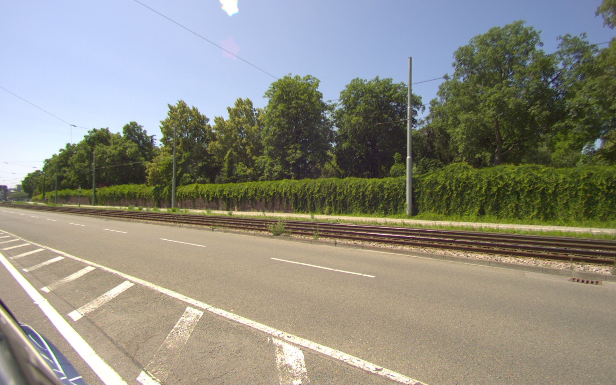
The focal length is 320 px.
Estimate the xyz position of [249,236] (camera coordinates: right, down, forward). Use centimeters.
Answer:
(-221, 180, 1317)

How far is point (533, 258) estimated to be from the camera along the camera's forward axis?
8087mm

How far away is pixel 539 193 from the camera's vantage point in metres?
16.8

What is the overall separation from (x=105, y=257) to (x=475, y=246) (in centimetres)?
1097

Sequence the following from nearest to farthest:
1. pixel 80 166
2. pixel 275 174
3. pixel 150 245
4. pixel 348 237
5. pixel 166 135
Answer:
pixel 150 245 → pixel 348 237 → pixel 275 174 → pixel 166 135 → pixel 80 166

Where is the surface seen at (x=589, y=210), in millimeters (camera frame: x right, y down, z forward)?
(13835, 922, 15493)

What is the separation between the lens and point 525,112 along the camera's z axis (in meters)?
22.7

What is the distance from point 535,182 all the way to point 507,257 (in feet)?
36.5

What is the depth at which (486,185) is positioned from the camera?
18349 mm

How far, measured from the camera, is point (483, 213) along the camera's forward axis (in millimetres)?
18453

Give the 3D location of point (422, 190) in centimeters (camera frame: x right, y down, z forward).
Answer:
(771, -6, 2078)

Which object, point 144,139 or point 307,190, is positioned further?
point 144,139

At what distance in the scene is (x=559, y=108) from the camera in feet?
70.6

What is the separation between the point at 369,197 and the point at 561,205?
427 inches

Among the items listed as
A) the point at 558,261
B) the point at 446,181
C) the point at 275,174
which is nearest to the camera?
the point at 558,261

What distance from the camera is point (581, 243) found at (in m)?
10.0

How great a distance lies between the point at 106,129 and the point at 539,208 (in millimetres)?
80842

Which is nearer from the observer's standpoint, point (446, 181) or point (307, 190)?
point (446, 181)

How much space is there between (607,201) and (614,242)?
19.9ft

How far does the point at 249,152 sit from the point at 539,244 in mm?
36238

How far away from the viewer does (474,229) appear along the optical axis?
1451cm

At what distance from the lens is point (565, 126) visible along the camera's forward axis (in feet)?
69.0
